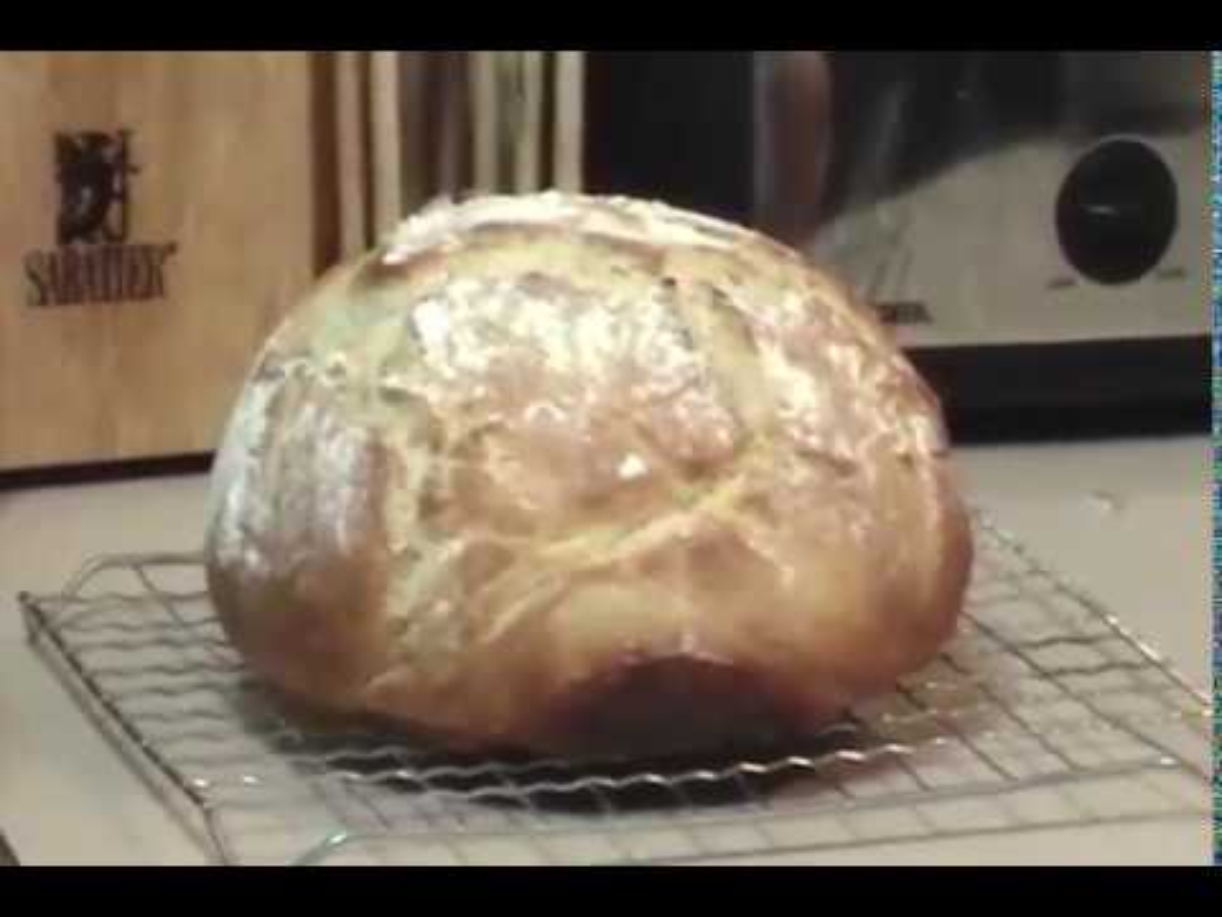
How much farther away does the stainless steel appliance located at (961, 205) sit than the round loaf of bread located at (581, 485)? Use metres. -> Around 0.32 metres, I think.
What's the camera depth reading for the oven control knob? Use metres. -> It's about 1.42 metres away.
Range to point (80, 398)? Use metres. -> It's 1.37 metres away.
